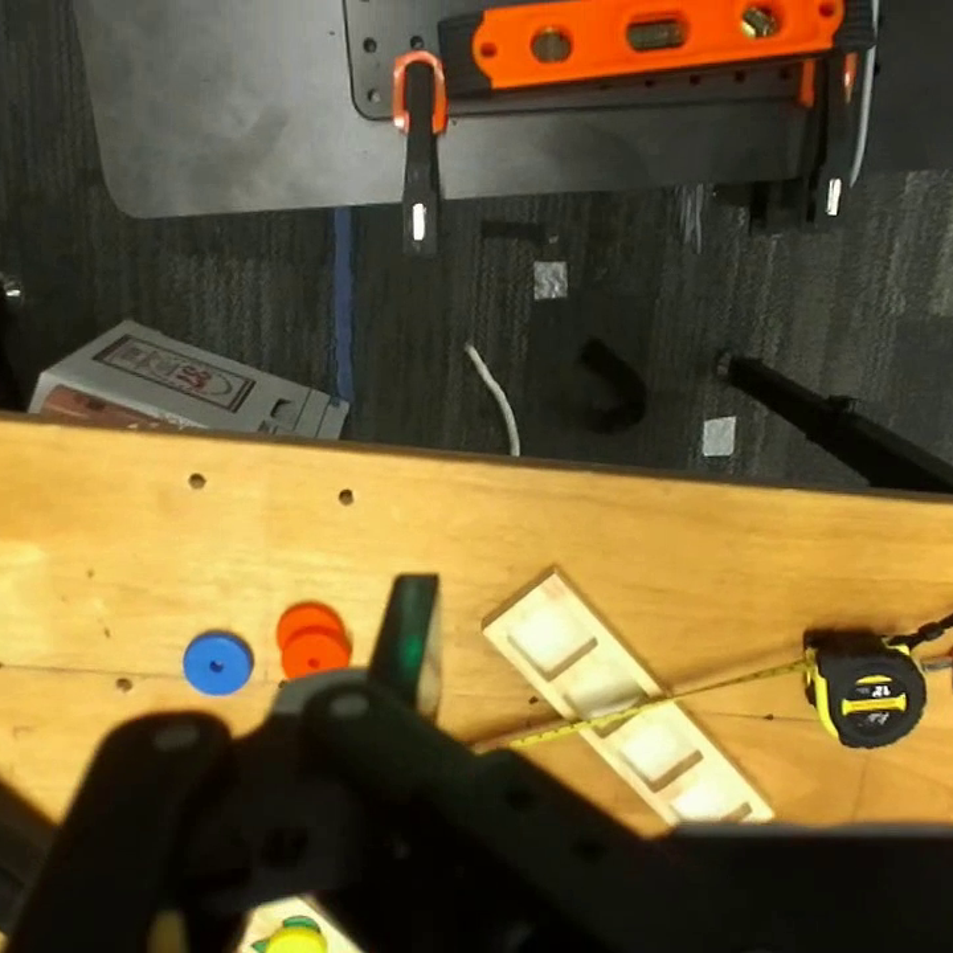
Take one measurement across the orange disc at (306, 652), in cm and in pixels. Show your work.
Actual size: about 3.8 cm
Endpoints: (282, 658), (349, 642)
Size in pixels = sqrt((349 - 282)^2 + (658 - 642)^2) = 69 px
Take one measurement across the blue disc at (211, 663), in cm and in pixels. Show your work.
Actual size: about 4.0 cm
Endpoints: (183, 663), (253, 663)
Size in pixels = 253 - 183 = 70 px
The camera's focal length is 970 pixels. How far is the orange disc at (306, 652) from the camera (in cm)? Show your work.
Distance = focal length * actual size / size in pixels = 970 * 3.8 / 69 = 53.4 cm
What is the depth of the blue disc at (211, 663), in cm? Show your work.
Distance = focal length * actual size / size in pixels = 970 * 4.0 / 70 = 55.4 cm
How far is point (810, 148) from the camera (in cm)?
54.5
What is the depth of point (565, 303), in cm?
137.3
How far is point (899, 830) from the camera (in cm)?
9.8
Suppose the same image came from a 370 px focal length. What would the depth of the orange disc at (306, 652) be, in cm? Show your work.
Distance = focal length * actual size / size in pixels = 370 * 3.8 / 69 = 20.4 cm
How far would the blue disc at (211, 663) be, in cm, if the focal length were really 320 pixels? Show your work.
Distance = focal length * actual size / size in pixels = 320 * 4.0 / 70 = 18.3 cm
